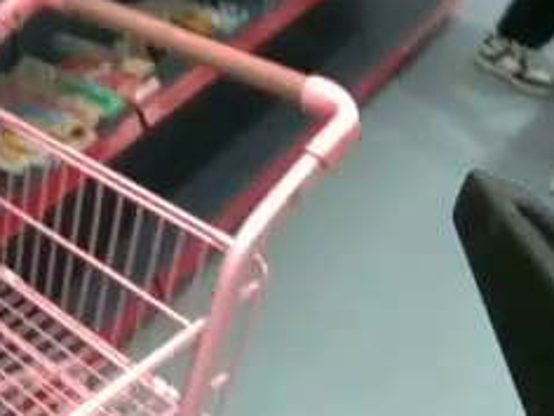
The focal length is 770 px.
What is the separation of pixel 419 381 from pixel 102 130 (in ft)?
2.59

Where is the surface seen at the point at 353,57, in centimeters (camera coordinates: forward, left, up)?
(227.5, -20.0, 42.1)

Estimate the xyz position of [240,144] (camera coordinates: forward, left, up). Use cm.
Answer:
(190.7, 9.6, 15.3)

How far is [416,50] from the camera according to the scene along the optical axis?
2503 millimetres

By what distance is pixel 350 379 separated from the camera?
1557 millimetres

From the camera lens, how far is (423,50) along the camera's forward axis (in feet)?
8.22

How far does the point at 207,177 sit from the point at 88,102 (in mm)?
524

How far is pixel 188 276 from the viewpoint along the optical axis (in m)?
1.70

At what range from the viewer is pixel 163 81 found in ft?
4.64

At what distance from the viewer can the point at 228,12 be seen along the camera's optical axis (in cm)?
162.8

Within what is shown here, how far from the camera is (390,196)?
6.516 ft

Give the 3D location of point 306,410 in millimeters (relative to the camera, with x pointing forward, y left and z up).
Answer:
(1485, -49, -382)

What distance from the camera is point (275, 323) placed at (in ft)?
5.35

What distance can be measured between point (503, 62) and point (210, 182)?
1079 mm

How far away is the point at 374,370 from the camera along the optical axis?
5.186ft

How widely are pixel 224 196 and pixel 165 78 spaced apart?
1.354ft
